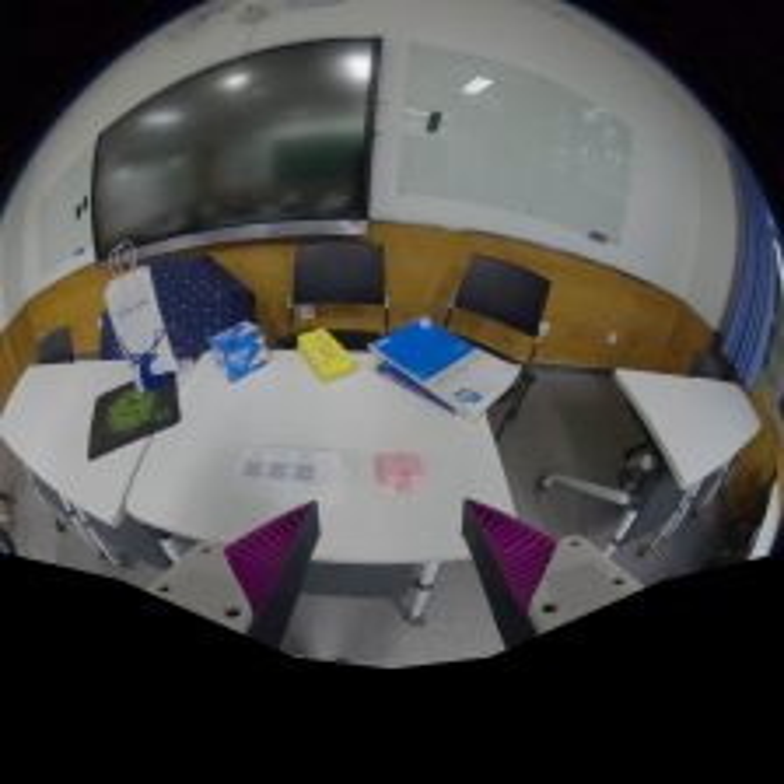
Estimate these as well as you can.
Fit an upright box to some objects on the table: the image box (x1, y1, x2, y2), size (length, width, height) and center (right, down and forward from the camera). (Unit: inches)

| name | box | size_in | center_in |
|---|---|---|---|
| pink box | [378, 455, 424, 486] | [2.8, 1.7, 1.1] | [0.5, 5.3, 19.5] |

